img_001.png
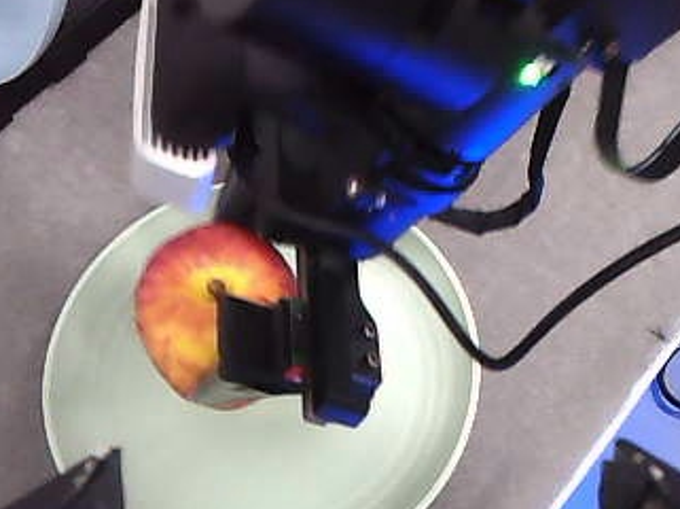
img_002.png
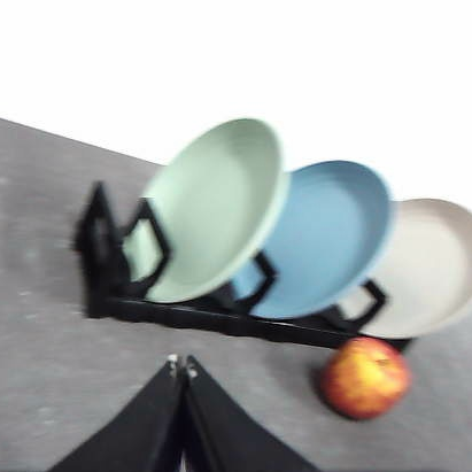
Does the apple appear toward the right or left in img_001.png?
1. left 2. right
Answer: 1
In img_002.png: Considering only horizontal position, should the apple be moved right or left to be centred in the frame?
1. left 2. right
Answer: 1
